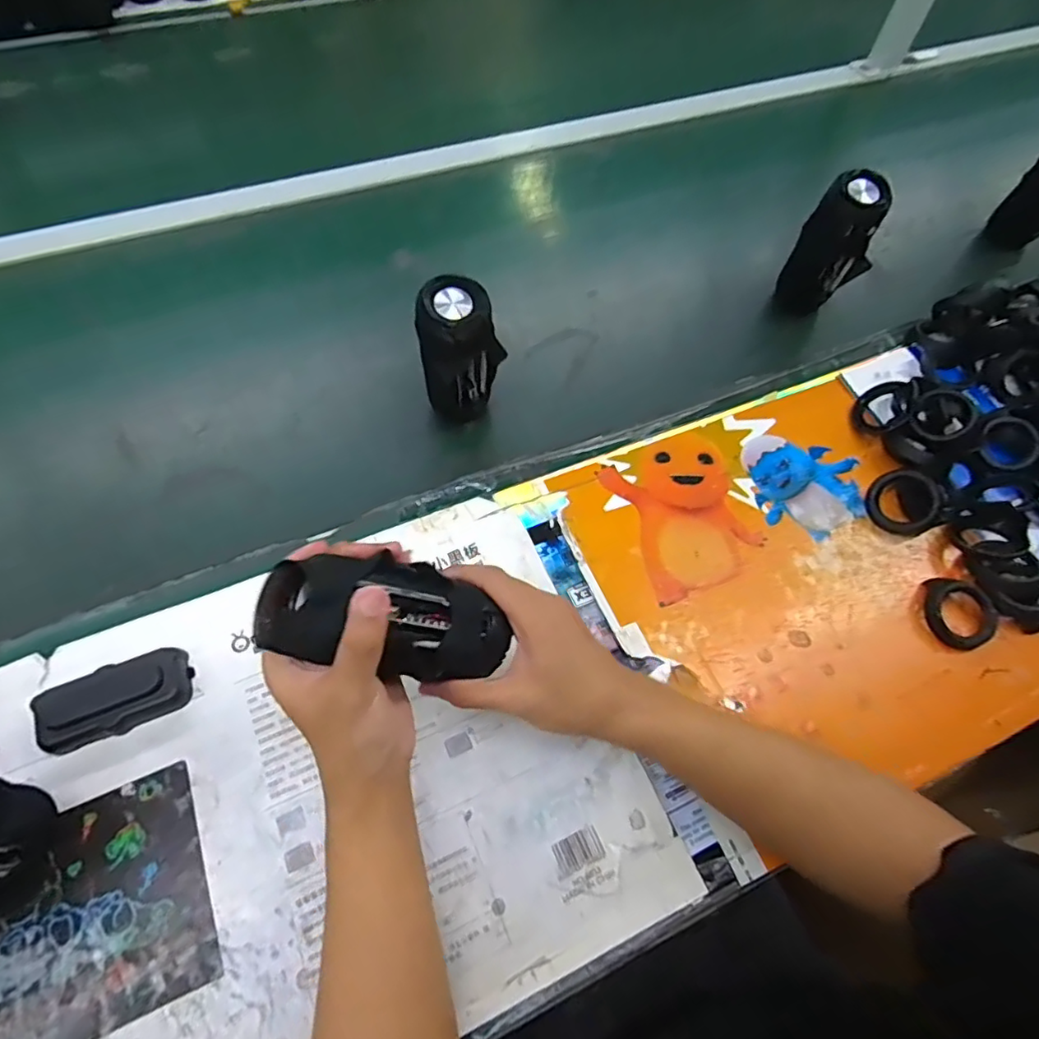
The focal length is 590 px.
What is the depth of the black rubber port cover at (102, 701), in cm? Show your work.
Edges: (34, 727), (194, 673)
Real span: about 13.1 cm
Span in the image = sqrt((194 - 34)^2 + (727 - 673)^2) = 169 px
Distance from the camera = focal length * real span / span in the image = 590 * 13.1 / 169 = 45.7 cm
